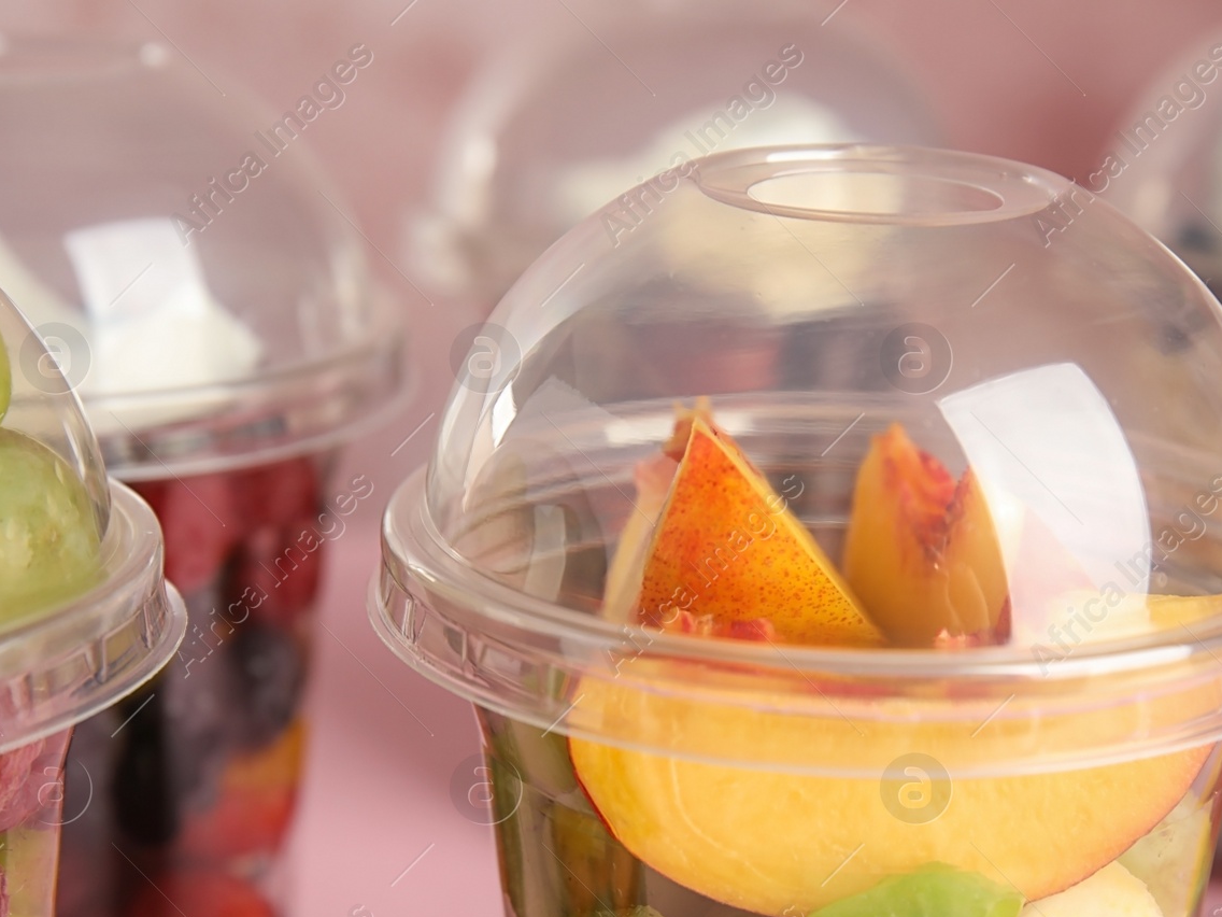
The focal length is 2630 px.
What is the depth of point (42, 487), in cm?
27.2
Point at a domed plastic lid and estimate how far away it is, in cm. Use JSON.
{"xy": [867, 477], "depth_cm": 30.2}
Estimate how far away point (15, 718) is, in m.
0.260
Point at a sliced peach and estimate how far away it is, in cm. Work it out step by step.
Location: (855, 806)
Opposite edges: (577, 775), (1185, 791)
Size in the image = √((1185 − 577)² + (791 − 775)²) = 608 px
Real size ≈ 6.0 cm
Depth = focal length × real size / size in the image = 2630 × 6.0 / 608 = 26.0 cm
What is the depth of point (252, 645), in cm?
35.9
